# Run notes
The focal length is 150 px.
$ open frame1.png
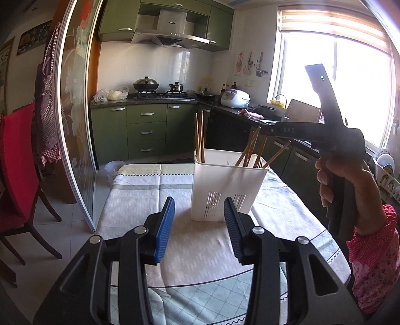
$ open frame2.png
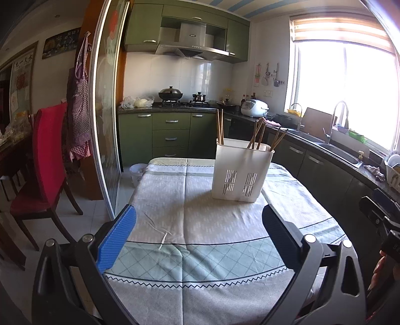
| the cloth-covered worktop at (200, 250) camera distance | 0.9 feet |
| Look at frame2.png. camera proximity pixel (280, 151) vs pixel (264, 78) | Pixel (280, 151) |
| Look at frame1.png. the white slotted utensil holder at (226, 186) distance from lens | 0.9 feet |
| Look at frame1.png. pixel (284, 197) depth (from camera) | 1.5 feet |
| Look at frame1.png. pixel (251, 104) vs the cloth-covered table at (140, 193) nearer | The cloth-covered table at (140, 193) |
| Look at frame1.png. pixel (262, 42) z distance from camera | 4.4 feet |
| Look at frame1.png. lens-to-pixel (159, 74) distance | 6.1 feet |
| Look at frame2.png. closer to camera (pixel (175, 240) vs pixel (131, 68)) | Pixel (175, 240) |
